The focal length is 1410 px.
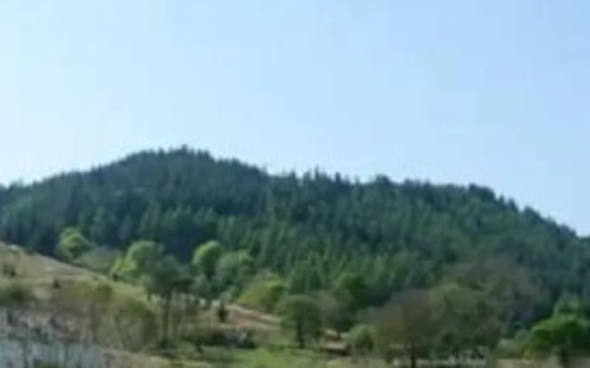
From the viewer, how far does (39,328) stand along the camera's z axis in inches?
2896

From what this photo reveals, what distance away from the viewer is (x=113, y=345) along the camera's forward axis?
223ft

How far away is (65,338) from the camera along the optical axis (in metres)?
66.5

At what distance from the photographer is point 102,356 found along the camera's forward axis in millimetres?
67064

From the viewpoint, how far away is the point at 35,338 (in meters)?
70.6

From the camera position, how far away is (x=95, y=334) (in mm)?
68467
